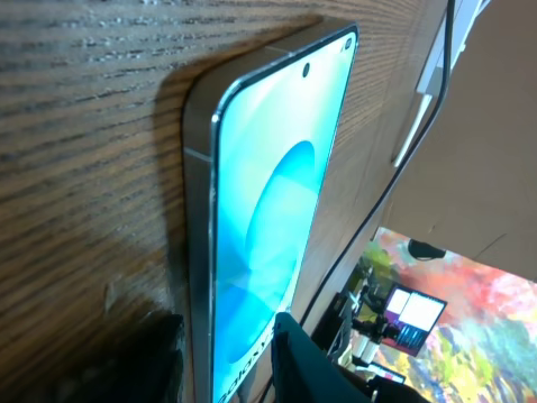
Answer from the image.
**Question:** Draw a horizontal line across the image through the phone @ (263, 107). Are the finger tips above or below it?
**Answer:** Below

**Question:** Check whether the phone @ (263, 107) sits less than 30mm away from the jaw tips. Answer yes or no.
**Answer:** No

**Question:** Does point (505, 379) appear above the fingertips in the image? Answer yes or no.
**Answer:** No

